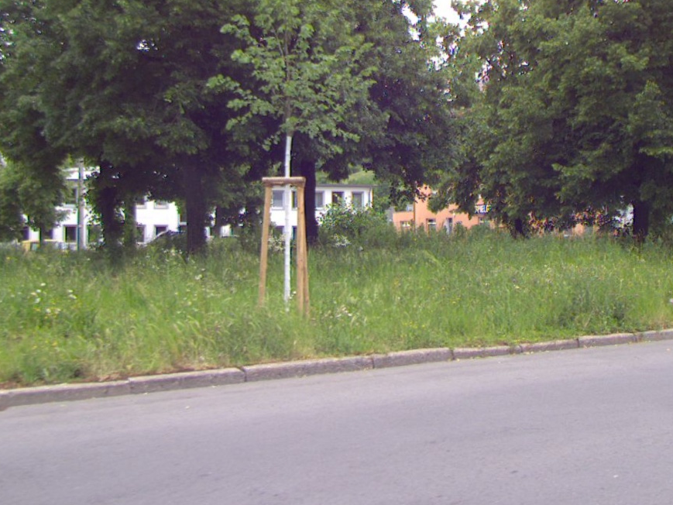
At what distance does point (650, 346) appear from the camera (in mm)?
9031

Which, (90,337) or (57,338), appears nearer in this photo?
(57,338)

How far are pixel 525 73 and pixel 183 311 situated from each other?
2292 centimetres

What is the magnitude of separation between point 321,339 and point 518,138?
21.1m

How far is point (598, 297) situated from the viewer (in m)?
10.4

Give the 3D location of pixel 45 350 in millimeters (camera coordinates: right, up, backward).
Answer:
(-2636, -851, -7006)

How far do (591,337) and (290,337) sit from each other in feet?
13.5

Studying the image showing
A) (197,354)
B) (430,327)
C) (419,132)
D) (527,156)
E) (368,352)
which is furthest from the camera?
(527,156)

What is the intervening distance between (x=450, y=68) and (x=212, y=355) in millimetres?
15382

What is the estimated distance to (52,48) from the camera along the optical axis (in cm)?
1901

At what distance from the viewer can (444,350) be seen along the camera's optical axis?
8445 millimetres

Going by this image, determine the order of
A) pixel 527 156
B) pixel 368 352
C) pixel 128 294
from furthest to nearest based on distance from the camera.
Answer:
1. pixel 527 156
2. pixel 128 294
3. pixel 368 352

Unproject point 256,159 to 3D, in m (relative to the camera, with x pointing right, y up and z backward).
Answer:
(-2.64, 2.98, -25.40)

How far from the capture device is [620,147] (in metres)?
23.5

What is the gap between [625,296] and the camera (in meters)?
10.4

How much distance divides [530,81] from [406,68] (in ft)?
39.6

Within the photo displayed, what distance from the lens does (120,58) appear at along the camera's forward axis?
16504 mm

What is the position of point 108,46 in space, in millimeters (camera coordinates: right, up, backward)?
(-4590, 4003, -15365)

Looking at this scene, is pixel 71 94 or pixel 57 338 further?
pixel 71 94

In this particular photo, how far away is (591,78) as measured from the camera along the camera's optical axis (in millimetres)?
23407

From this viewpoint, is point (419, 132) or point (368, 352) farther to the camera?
point (419, 132)

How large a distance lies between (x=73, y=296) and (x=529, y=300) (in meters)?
5.76

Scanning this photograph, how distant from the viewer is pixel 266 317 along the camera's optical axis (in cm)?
811
